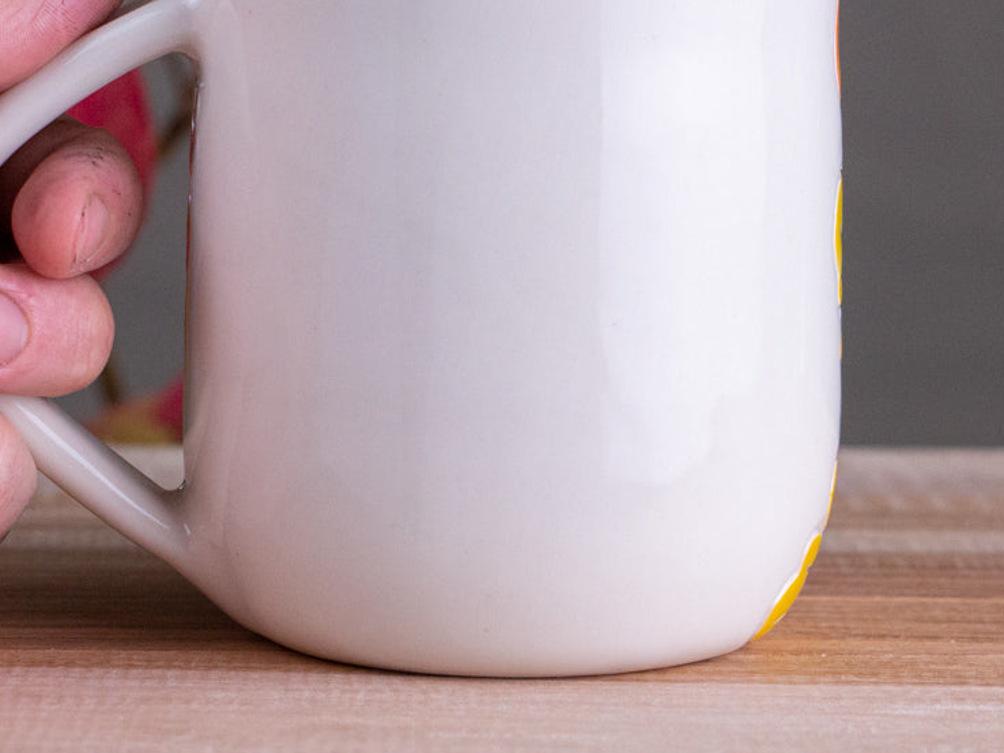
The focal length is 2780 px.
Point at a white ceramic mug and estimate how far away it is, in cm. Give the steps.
Location: (479, 283)
Endpoints: (57, 59), (826, 474)
Span in the image = √((826 − 57)² + (474 − 59)²) = 874 px
Physical span ≈ 10.4 cm
Distance = focal length × physical span ÷ span in the image = 2780 × 10.4 ÷ 874 = 33.1 cm
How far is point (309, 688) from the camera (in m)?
0.336
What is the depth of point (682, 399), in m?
0.330
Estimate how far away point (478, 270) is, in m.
0.324
